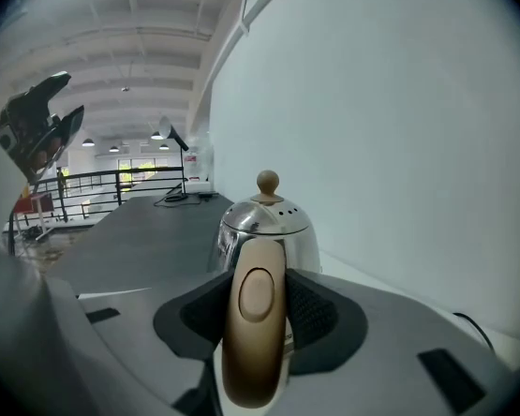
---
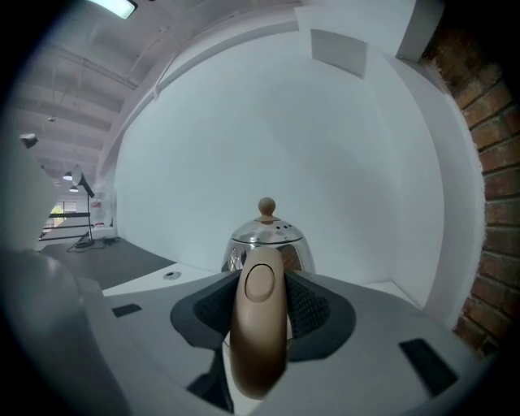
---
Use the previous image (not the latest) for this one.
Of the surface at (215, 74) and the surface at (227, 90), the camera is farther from the surface at (215, 74).
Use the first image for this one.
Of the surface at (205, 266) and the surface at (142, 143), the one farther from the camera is the surface at (142, 143).
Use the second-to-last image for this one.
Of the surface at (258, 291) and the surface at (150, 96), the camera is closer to the surface at (258, 291).
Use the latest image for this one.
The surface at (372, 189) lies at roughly 24.7 centimeters from the camera.
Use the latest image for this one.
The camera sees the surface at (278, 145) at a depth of 33.0 centimeters.
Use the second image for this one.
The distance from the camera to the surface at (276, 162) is 33.3 centimeters.
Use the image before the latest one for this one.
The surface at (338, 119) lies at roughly 30.1 centimeters from the camera.
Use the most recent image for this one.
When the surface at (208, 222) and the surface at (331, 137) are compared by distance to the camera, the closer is the surface at (331, 137).
